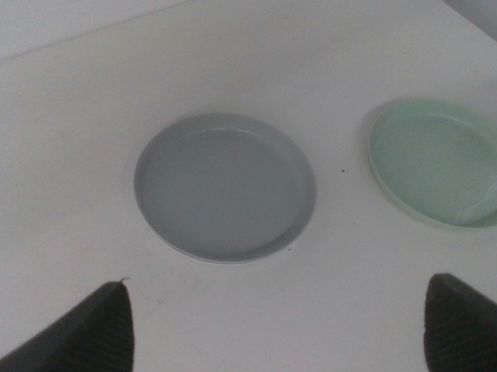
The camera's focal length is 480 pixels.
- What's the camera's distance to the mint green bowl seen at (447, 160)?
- 56.9 centimetres
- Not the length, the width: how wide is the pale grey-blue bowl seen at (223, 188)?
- 18.5 centimetres
